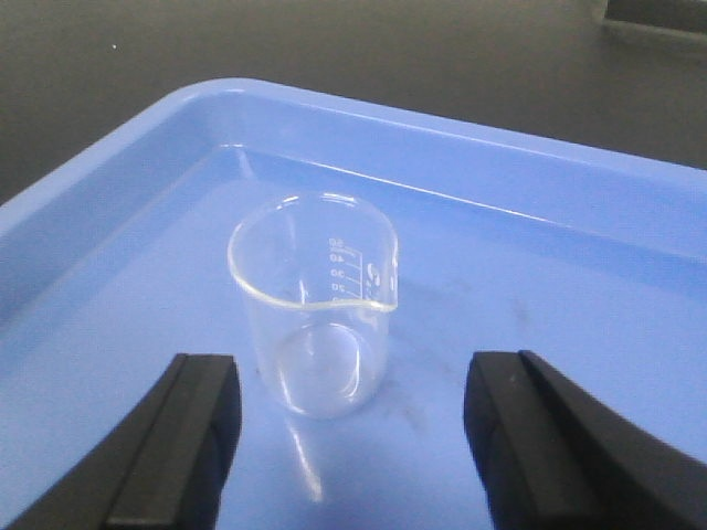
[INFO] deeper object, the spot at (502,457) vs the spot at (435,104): the spot at (435,104)
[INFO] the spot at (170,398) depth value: 8.9 cm
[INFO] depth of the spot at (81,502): 6.6 cm
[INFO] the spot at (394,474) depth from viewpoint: 17.4 cm
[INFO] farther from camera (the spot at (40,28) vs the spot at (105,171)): the spot at (40,28)
